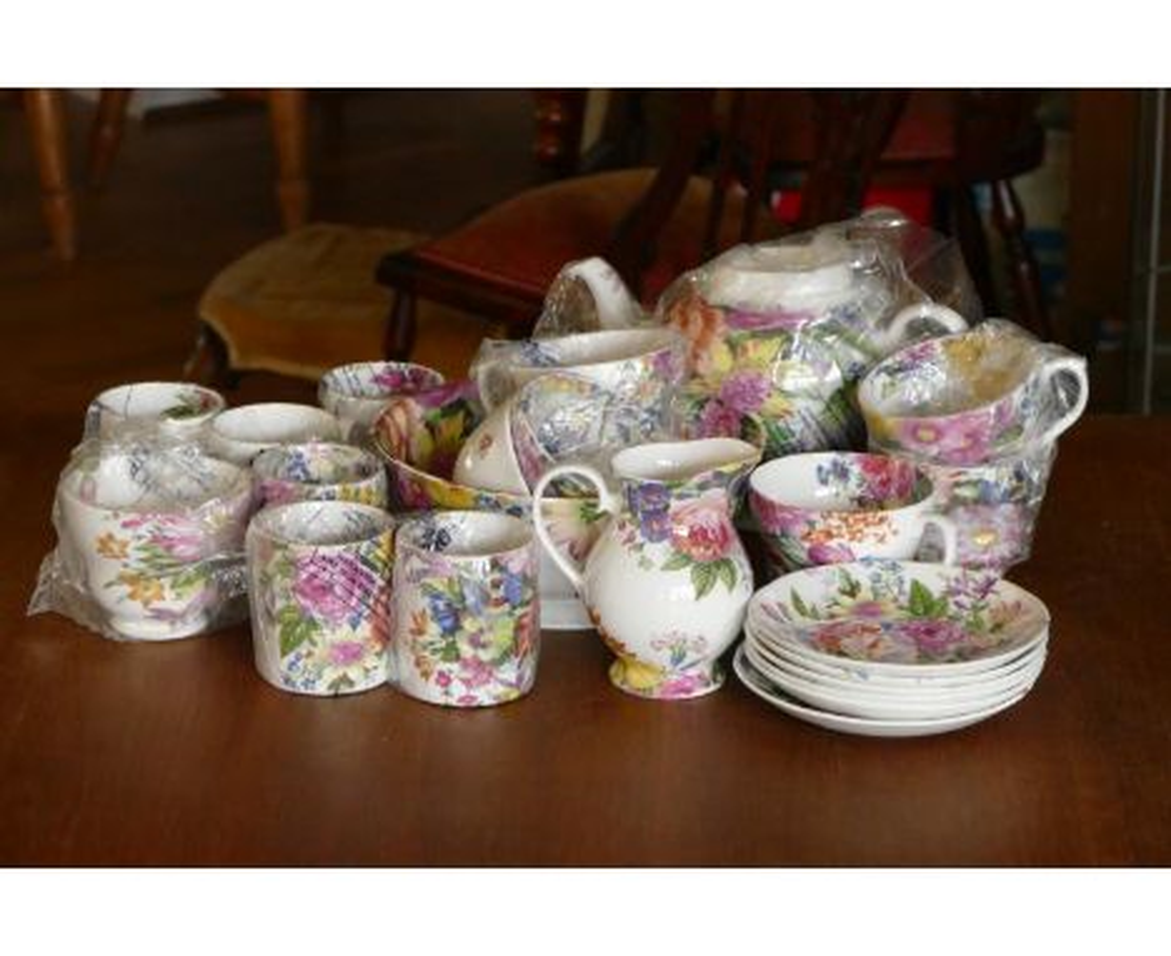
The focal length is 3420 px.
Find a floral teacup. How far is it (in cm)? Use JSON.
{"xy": [974, 396], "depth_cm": 176.5}
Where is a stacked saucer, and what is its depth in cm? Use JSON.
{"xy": [892, 646], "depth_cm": 162.7}
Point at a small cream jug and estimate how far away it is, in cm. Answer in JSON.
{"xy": [666, 564], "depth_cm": 158.7}
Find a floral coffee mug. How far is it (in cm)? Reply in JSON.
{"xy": [844, 509], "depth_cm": 170.3}
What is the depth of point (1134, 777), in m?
1.555
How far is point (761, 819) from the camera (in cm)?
152.0
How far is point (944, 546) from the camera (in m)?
1.671
